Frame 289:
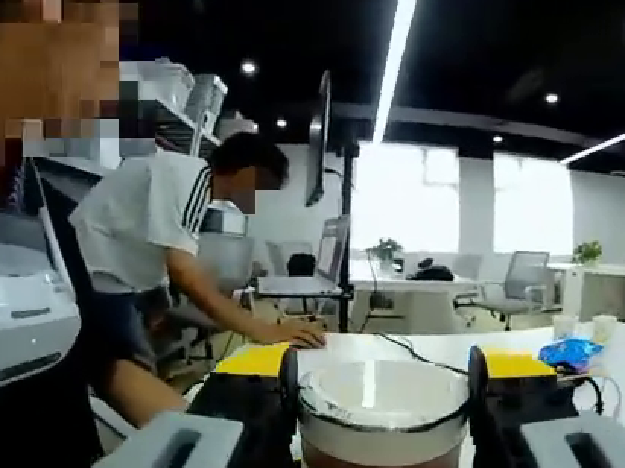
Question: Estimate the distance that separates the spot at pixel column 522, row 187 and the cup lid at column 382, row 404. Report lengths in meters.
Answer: 5.30m

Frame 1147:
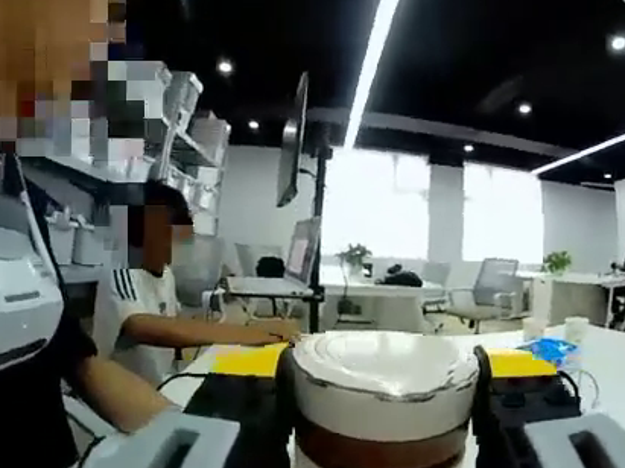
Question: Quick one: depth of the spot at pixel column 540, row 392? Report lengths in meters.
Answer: 0.06m

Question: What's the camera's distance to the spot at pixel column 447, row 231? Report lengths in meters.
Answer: 4.53m

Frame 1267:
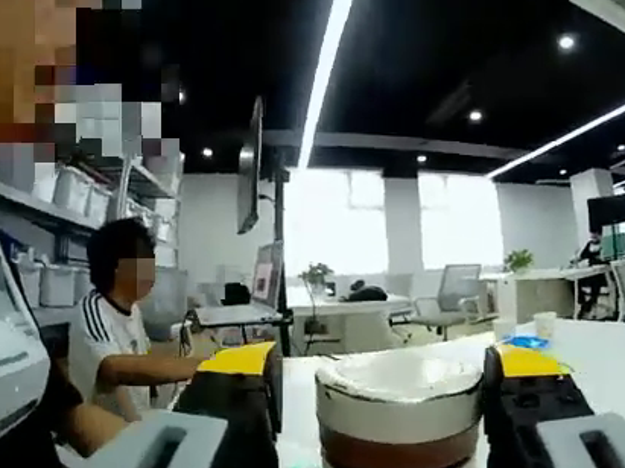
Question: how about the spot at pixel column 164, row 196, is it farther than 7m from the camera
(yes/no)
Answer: no

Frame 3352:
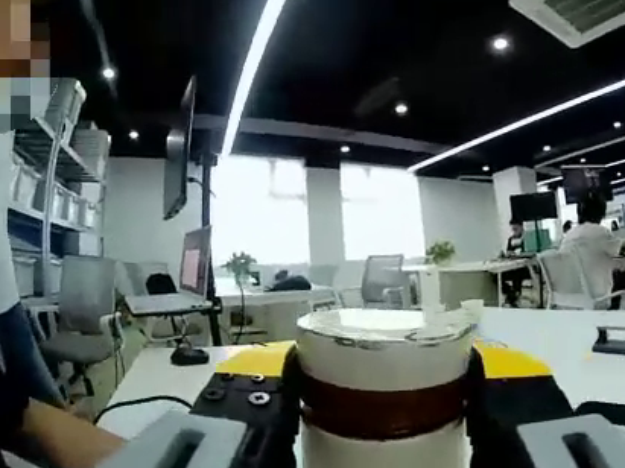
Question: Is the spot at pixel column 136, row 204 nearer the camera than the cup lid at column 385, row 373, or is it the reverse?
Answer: the cup lid at column 385, row 373

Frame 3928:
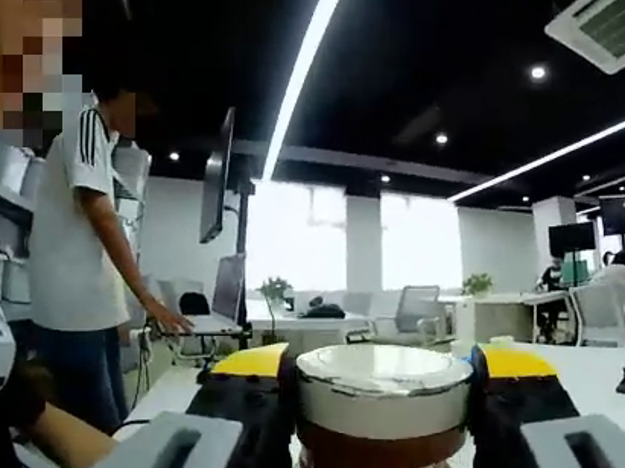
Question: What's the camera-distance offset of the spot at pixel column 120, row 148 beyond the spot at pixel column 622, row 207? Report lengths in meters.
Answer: 0.92m

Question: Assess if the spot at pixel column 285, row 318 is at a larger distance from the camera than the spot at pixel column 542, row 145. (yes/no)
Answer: no

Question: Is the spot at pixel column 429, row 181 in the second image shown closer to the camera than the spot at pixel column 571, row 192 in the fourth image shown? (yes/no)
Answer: no

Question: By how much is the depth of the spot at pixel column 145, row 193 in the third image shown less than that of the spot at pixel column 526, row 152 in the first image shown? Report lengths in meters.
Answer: 1.42m

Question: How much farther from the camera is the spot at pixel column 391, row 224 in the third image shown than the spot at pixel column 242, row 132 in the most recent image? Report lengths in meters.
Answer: 0.98m

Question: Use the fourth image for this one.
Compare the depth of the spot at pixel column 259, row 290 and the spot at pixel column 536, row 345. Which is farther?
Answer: the spot at pixel column 259, row 290

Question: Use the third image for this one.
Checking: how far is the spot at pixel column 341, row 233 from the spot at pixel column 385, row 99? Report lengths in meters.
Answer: 2.12m

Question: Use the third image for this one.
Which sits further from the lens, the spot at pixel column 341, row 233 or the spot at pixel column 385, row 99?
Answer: the spot at pixel column 341, row 233

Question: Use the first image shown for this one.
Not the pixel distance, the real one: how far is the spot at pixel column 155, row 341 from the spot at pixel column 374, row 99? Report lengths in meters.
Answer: 3.50m

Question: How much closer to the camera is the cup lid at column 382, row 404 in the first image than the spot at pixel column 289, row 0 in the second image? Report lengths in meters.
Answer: 2.09m

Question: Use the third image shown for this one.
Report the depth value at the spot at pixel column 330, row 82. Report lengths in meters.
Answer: 3.09m

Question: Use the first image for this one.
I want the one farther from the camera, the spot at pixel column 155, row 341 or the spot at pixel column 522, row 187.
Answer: the spot at pixel column 522, row 187

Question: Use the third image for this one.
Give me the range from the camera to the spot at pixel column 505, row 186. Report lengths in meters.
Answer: 4.86m

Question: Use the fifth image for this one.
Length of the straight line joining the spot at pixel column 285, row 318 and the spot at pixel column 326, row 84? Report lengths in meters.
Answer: 2.22m

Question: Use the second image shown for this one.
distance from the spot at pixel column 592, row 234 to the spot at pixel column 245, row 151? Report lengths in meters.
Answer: 6.10m

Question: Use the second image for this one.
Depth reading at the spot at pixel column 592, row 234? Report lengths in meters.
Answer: 4.06m

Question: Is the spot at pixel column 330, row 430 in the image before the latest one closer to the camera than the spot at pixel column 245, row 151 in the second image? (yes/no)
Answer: yes

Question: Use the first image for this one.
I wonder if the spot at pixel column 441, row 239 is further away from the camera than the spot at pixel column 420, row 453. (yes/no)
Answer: yes

